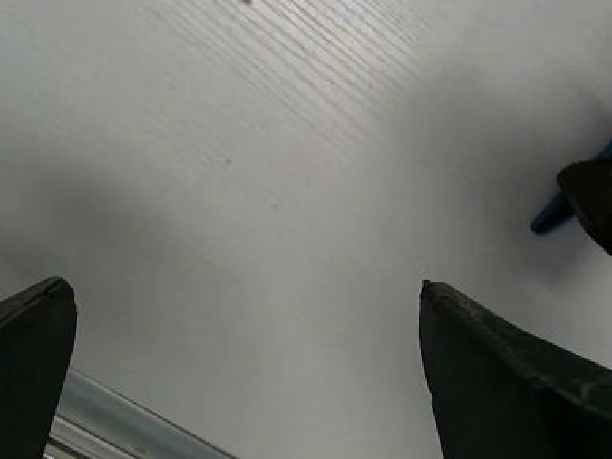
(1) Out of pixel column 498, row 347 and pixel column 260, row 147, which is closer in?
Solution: pixel column 498, row 347
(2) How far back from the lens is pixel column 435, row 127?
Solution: 33.6 cm
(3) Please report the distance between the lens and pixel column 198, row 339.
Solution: 33.5 cm
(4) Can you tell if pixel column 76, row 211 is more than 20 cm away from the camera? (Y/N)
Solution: Y
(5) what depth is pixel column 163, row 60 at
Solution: 29.4 cm
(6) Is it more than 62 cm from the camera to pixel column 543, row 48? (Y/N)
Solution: N
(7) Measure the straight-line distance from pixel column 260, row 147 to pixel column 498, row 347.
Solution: 22.9 cm
